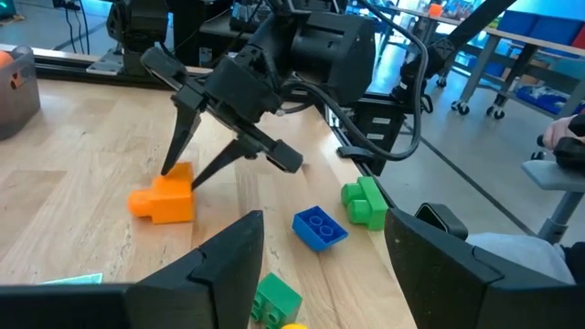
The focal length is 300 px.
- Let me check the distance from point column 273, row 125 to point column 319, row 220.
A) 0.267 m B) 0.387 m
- A
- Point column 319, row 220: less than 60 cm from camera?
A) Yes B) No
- A
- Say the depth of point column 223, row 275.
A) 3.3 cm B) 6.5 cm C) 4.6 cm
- B
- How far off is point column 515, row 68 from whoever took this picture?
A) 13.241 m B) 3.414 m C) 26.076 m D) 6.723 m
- B
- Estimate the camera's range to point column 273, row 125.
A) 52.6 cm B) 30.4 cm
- A
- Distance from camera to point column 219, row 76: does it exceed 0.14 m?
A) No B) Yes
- B
